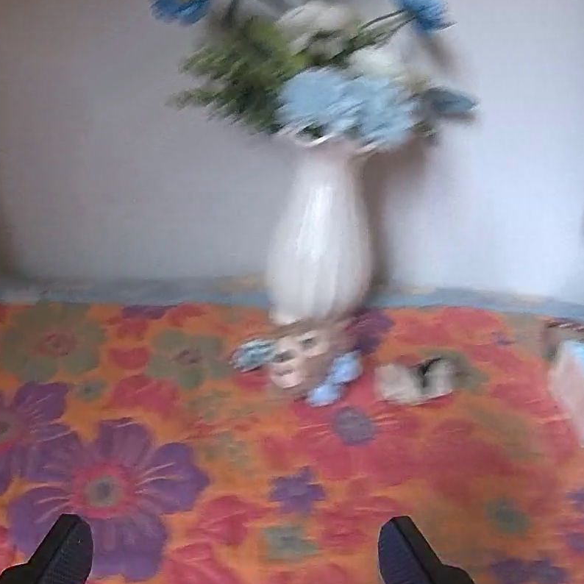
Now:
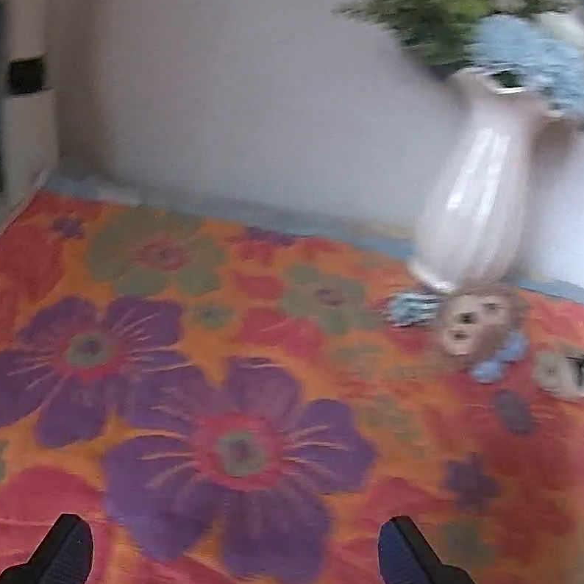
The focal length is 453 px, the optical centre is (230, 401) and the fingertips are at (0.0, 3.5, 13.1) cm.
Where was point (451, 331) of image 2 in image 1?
[274, 370]
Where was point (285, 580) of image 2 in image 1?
[130, 577]
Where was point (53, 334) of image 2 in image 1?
out of view
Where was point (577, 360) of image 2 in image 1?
[421, 366]
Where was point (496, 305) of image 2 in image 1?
[314, 339]
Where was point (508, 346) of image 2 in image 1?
[337, 370]
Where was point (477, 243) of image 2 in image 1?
[317, 283]
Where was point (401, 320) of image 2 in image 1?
[247, 366]
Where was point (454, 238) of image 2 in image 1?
[296, 283]
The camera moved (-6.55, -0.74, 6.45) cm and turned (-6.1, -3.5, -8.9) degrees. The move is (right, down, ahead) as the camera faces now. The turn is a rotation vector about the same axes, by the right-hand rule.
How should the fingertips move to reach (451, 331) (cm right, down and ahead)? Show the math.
Match in image 1: (274, 370)
Lens distortion: too large to triangulate
Estimated depth ≈ 22.2 cm
Right of the camera ≈ 11.9 cm
Down from the camera ≈ -3.8 cm
From the fingertips = (right, down, depth) − fingertips = (11.9, -3.8, 22.2) − (0.0, 3.5, 13.1) = (11.9, -7.3, 9.1) cm
If I closed now, would that point be between the fingertips? no
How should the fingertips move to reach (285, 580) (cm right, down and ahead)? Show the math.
Match in image 1: (130, 577)
Lens distortion: too large to triangulate
Estimated depth ≈ 14.9 cm
Right of the camera ≈ 1.9 cm
Down from the camera ≈ 6.3 cm
From the fingertips = (right, down, depth) − fingertips = (1.9, 6.3, 14.9) − (0.0, 3.5, 13.1) = (1.9, 2.8, 1.8) cm
If I closed now, would that point be between the fingertips? no
